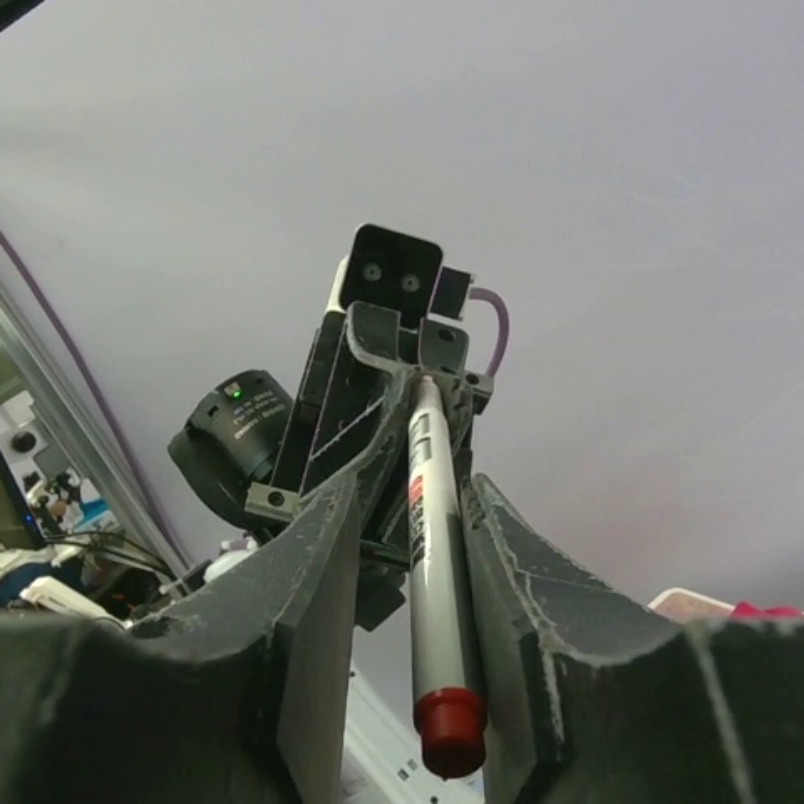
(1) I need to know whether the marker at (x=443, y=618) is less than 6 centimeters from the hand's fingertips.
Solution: yes
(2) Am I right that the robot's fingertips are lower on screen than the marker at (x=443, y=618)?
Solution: no
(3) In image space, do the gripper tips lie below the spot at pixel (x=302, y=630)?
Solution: no
